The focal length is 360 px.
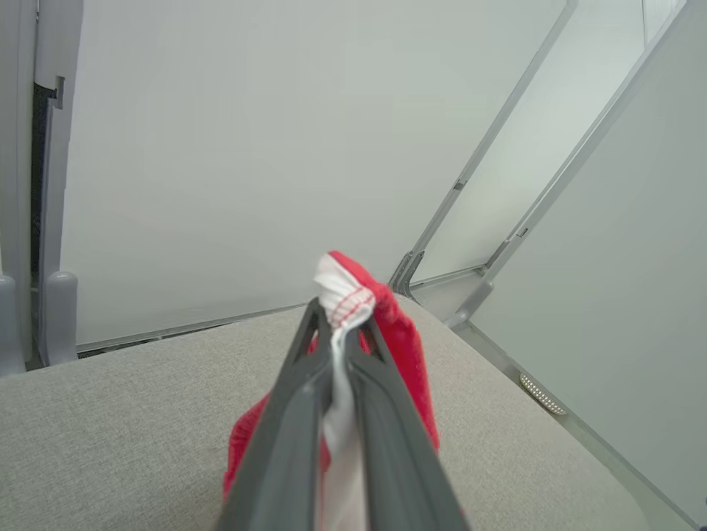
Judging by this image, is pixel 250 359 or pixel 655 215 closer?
pixel 250 359

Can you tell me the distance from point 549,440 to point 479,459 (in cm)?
15.4

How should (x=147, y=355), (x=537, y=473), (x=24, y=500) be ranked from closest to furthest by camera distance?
(x=24, y=500) → (x=147, y=355) → (x=537, y=473)

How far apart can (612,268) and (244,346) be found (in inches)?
30.70

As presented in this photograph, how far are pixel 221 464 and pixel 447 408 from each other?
0.25m

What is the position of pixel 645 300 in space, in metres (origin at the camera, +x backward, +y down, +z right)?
(-0.722, 0.070, 0.587)

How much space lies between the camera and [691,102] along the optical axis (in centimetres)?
66.6

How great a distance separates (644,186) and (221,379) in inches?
33.13

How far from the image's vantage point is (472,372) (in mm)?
487

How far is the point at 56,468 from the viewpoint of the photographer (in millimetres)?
192

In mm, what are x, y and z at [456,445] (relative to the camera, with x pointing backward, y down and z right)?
(-352, 179, 103)

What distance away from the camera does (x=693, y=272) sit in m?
0.67

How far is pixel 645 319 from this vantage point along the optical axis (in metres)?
0.72

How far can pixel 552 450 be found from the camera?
43.0 centimetres

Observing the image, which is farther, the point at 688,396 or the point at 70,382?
the point at 688,396

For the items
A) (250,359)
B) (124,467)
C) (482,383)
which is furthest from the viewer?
(482,383)

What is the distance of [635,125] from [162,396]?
918mm

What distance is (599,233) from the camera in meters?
0.78

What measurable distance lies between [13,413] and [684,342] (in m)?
0.97

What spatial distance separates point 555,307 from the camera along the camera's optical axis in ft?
2.75

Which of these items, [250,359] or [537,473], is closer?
[250,359]

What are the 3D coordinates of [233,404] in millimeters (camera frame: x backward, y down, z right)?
(-279, 110, -95)

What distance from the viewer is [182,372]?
11.27 inches
